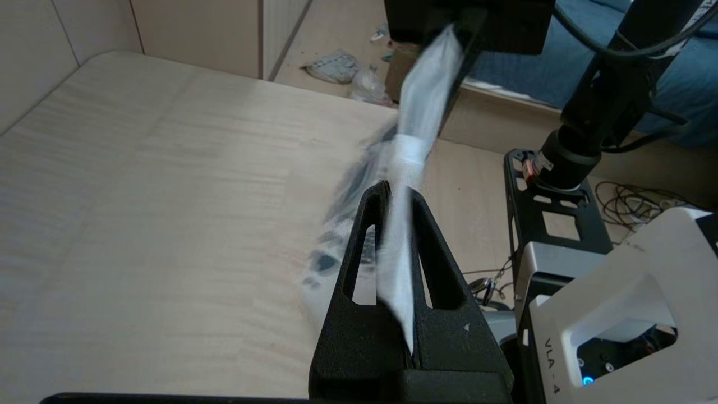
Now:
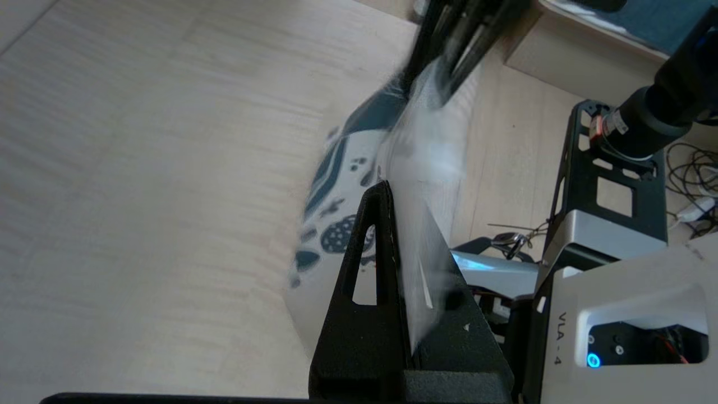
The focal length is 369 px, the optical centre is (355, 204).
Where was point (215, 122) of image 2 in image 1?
[185, 200]
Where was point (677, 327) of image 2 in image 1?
[652, 331]
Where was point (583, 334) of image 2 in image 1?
[571, 355]
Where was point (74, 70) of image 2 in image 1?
[42, 171]
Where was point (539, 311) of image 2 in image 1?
[526, 344]
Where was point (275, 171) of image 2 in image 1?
[248, 236]
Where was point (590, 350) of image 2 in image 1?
[583, 373]
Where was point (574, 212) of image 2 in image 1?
[530, 244]
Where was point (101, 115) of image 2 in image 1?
[71, 208]
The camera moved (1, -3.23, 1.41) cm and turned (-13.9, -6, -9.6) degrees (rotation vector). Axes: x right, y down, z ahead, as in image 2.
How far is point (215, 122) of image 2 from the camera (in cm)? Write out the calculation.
Same point in image 1: (185, 200)
Lens distortion: small
Without the rotation = (185, 200) rotated by (13.9, 6, 9.6) degrees = (234, 85)
Shift in y = 85 - 122 = -37 px
Pixels from centre = 85 - 204 = -119 px
Depth = (focal length * move down - pixels from centre * move ahead) / shift = (369 * (-3.23) - (-119) * 1.41) / (-37) = (-1191.87 - (-167.79)) / (-37) = -1024.08 / (-37) = 27.7 cm
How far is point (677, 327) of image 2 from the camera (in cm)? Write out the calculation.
Same point in image 1: (652, 331)
Lens distortion: too large to triangulate
Depth: about 43.0 cm
